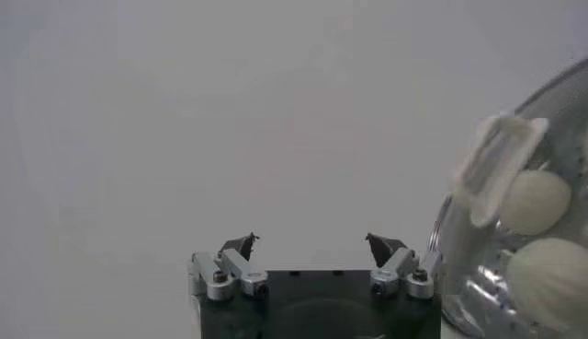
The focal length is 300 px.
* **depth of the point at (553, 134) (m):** 0.36
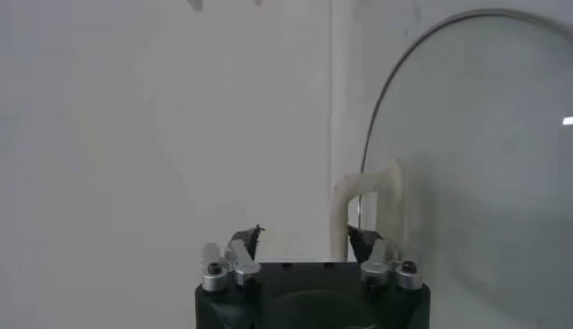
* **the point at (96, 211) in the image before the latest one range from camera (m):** 0.54
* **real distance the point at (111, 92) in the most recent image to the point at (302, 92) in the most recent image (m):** 0.34
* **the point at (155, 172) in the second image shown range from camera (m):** 0.53
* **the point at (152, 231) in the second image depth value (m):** 0.54
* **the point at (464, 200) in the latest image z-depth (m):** 0.18
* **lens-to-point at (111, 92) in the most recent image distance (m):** 0.52
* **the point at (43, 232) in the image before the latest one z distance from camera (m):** 0.53
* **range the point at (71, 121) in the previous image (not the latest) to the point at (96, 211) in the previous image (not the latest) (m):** 0.16
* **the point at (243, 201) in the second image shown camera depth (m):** 0.55
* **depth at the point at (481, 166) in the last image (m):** 0.17
